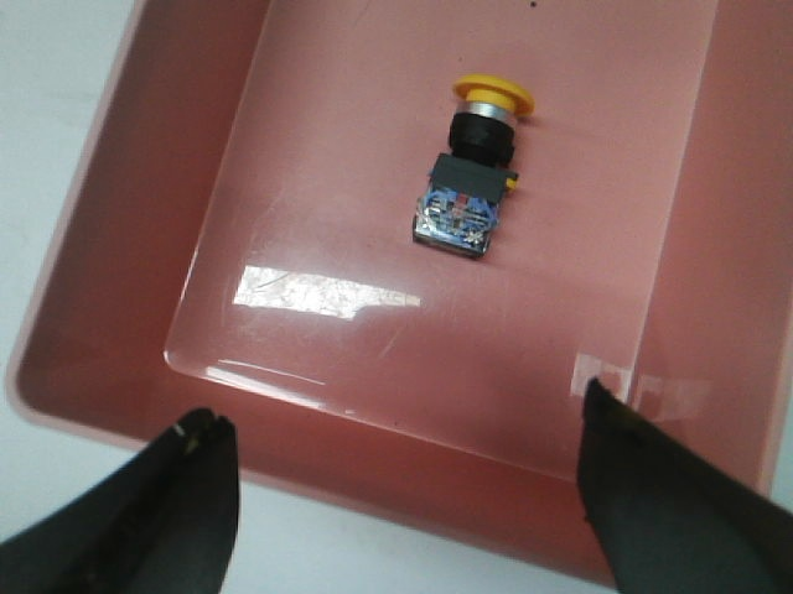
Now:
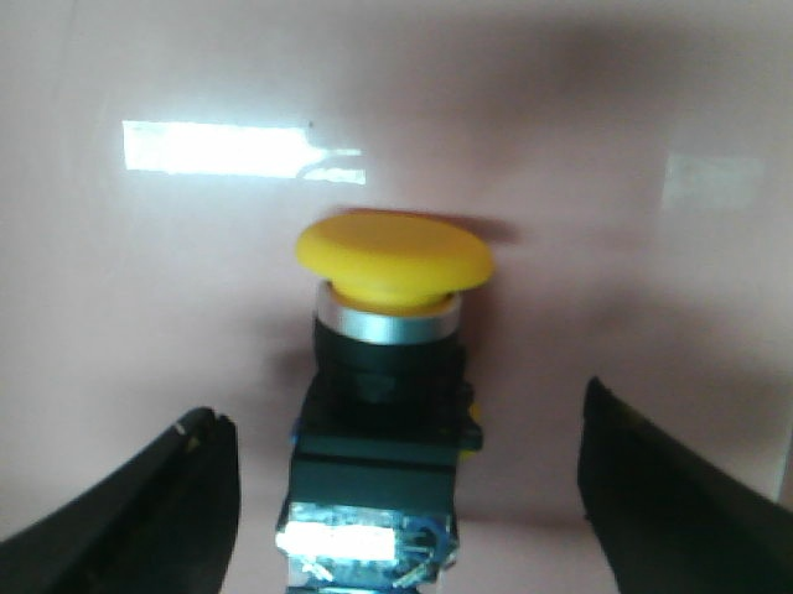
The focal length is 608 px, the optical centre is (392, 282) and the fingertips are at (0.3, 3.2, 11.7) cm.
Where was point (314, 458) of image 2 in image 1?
[444, 165]
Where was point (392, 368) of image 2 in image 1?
[488, 128]
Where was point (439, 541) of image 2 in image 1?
[490, 219]
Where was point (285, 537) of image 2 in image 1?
[420, 203]
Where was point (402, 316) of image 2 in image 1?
[497, 106]
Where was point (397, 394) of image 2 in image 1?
[487, 142]
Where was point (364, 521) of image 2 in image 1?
[459, 200]
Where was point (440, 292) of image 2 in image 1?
[514, 100]
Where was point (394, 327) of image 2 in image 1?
[493, 110]
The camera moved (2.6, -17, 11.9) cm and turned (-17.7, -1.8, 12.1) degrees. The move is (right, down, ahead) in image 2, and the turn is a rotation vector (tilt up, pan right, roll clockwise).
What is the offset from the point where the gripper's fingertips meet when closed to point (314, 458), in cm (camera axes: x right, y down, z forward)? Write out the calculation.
In image 1: (444, 165)
Lens distortion: small
Corrected for the turn = (444, 165) rotated by (17.7, 1.8, -12.1) degrees = (420, -61)
Shift in y = -61 - 458 = -519 px
Pixels from centre = -61 - 282 = -343 px
Depth = (focal length * move down - pixels from centre * move ahead) / shift = (608 * (-17) - (-343) * 11.9) / (-519) = (-10336 - (-4081.7)) / (-519) = -6254.3 / (-519) = 12.1 cm
Right of the camera = (x - centre x) * depth / focal length = (314 - 392) * 12.1 / 608 = -1.6 cm
Down from the camera = (y - centre y) * depth / focal length = (458 - 282) * 12.1 / 608 = 3.5 cm
From the fingertips = (right, down, depth) - fingertips = (-1.6, 3.5, 12.1) - (0.3, 3.2, 11.7) = (-1.9, 0.3, 0.4) cm
Between the fingers? yes
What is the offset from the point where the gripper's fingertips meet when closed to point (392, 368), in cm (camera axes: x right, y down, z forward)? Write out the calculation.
In image 1: (488, 128)
Lens distortion: small
Corrected for the turn = (488, 128) rotated by (17.7, 1.8, -12.1) degrees = (462, -120)
Shift in y = -120 - 368 = -488 px
Pixels from centre = -120 - 282 = -402 px
Depth = (focal length * move down - pixels from centre * move ahead) / shift = (608 * (-17) - (-402) * 11.9) / (-488) = (-10336 - (-4783.8)) / (-488) = -5552.2 / (-488) = 11.4 cm
Right of the camera = (x - centre x) * depth / focal length = (392 - 392) * 11.4 / 608 = 0.0 cm
Down from the camera = (y - centre y) * depth / focal length = (368 - 282) * 11.4 / 608 = 1.6 cm
From the fingertips = (right, down, depth) - fingertips = (0.0, 1.6, 11.4) - (0.3, 3.2, 11.7) = (-0.3, -1.6, -0.3) cm
Between the fingers? maybe
